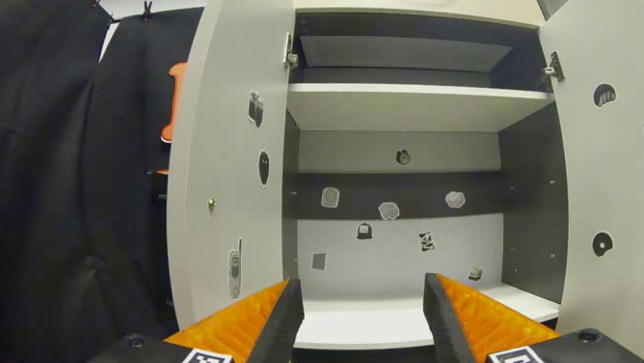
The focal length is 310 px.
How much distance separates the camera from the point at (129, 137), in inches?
30.2in
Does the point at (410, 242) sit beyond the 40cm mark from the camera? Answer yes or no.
yes
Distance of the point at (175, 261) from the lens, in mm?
157mm
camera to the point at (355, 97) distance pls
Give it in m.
0.418m
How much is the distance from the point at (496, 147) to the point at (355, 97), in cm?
36.6cm
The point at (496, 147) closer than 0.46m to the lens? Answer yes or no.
no
